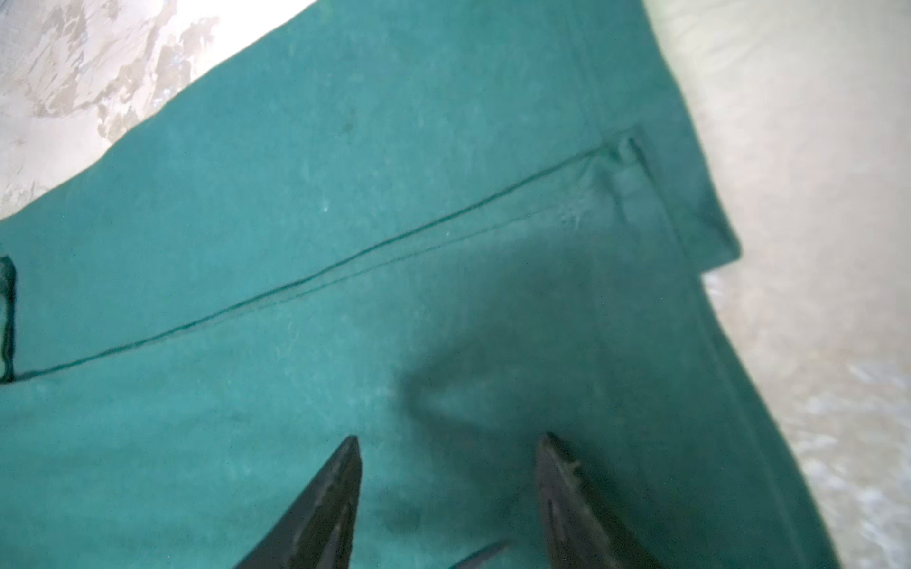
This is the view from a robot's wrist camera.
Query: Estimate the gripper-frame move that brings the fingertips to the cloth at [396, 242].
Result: Left by 0.019 m, up by 0.045 m, forward by 0.053 m
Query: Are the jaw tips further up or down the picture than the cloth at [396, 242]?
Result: Down
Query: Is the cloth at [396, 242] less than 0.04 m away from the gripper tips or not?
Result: No
